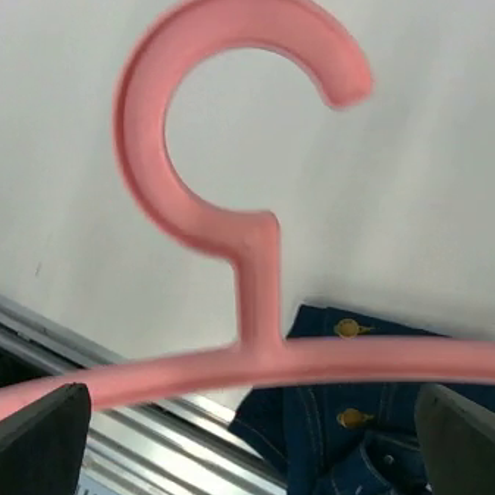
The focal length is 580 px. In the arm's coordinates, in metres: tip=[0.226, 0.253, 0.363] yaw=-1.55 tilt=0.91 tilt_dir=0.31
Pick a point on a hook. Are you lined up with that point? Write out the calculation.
Hook: pixel (273, 19)
Going straight down, the gripper lands at: (310, 376)
Gap right in the image ≈ 0.004 m
Gap up in the image ≈ 0.102 m
Image right, in the arm's axes = (cos(yaw), sin(yaw)) = (cos(-1.55), sin(-1.55)) = (0.021, -1.000)
Image up, in the arm's axes = (-sin(yaw), cos(yaw)) = (1.000, 0.021)
Move = gap right · image right + gap up · image up = 0.004 · (0.021, -1.000) + 0.102 · (1.000, 0.021) = (0.102, -0.002) m
New position = tip + move = (0.226, 0.253) + (0.102, -0.002) = (0.328, 0.251) m
Length of the move = √(0.102² + (-0.002)²) = 0.102 m
Lined up (within 0.02 m)? 0.102 ≥ 0.02, so no
